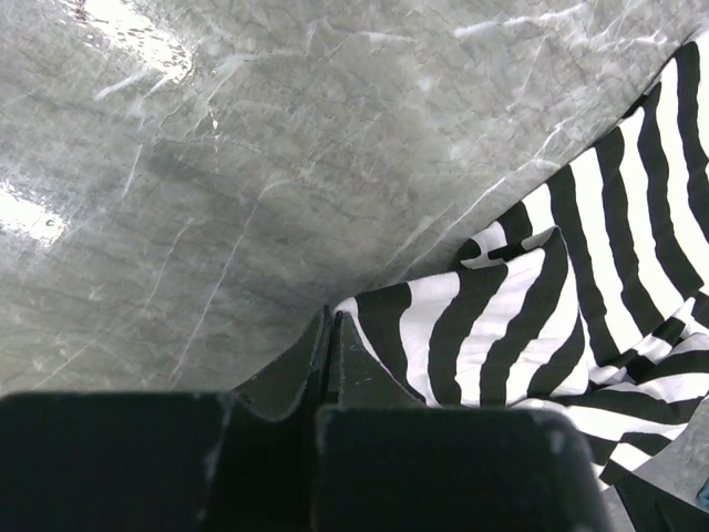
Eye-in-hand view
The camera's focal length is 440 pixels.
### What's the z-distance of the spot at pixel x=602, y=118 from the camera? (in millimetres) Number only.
251

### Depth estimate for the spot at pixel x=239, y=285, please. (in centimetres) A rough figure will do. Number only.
19

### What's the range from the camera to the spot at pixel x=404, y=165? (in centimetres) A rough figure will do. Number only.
21

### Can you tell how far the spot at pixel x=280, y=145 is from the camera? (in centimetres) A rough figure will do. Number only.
18

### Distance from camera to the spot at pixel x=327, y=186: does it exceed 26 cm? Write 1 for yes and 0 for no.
0

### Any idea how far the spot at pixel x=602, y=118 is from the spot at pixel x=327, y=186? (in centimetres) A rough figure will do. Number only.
18

